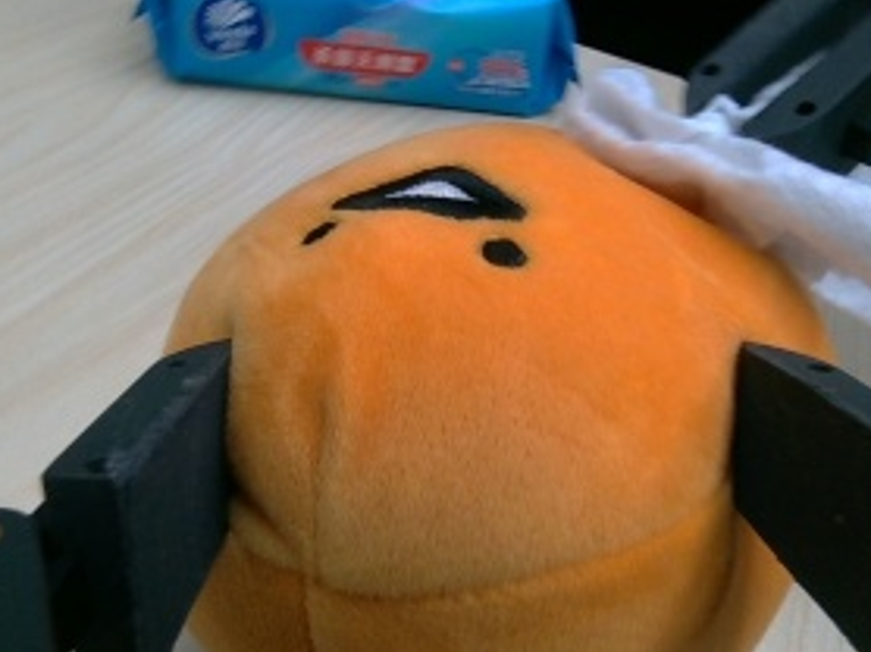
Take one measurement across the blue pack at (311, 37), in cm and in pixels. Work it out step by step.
Physical size: about 19.8 cm
Opposite edges: (155, 37), (574, 37)
Size in pixels = 574 - 155 = 419 px
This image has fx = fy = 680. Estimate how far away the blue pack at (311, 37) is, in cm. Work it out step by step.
Distance = focal length * physical size / size in pixels = 680 * 19.8 / 419 = 32.1 cm
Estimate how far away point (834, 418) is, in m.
0.07
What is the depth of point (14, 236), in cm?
22.7
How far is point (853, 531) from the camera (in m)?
0.07
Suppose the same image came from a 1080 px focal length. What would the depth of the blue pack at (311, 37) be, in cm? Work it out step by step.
Distance = focal length * physical size / size in pixels = 1080 * 19.8 / 419 = 51.0 cm
